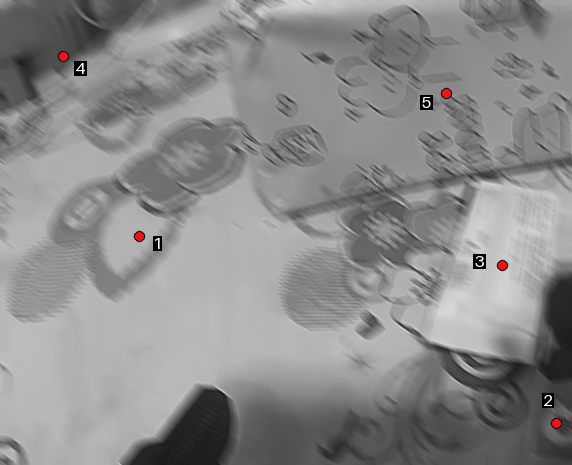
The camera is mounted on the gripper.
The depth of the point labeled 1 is 237 millimeters.
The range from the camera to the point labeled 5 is 175 millimeters.
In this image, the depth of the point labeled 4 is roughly 608 millimeters.
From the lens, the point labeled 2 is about 100 millimeters away.
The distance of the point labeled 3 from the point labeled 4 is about 671 millimeters.
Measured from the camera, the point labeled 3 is 159 millimeters away.
